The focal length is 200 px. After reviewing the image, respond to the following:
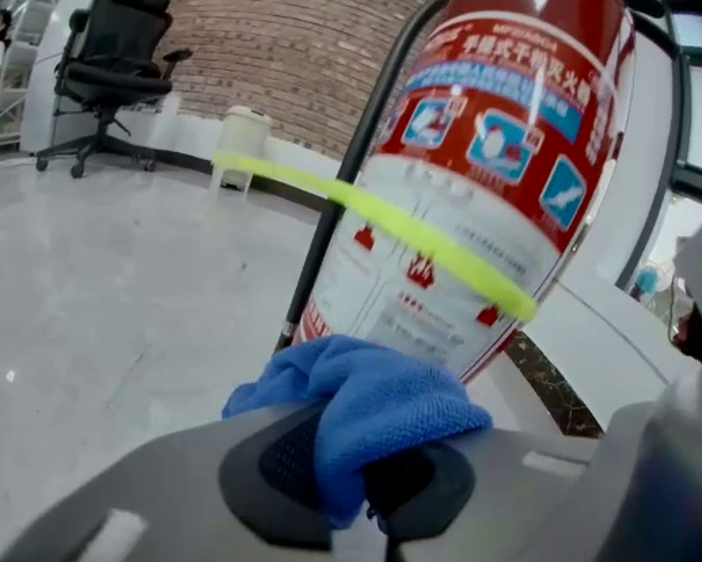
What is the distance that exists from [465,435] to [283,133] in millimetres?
1513

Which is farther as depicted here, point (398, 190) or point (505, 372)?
point (505, 372)

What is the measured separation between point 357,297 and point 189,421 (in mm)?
183

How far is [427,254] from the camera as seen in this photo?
0.07m

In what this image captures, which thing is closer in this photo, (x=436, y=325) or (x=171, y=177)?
(x=436, y=325)

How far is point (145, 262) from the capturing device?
9.83 inches

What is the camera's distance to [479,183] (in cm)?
6.4

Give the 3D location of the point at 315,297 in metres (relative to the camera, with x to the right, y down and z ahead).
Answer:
(-0.021, 0.010, 0.119)

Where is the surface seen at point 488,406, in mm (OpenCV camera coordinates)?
(272, 238, 318)

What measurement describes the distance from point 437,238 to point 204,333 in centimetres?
26.1

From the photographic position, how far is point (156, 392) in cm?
12.4

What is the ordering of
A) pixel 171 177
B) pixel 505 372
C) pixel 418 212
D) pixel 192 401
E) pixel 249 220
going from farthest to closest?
pixel 171 177 > pixel 249 220 > pixel 505 372 > pixel 192 401 > pixel 418 212

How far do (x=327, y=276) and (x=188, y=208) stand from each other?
66.8cm

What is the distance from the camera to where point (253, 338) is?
23.8 centimetres

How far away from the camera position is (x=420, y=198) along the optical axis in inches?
2.99

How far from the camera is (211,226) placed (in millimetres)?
469

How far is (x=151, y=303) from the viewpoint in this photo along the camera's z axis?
198 millimetres
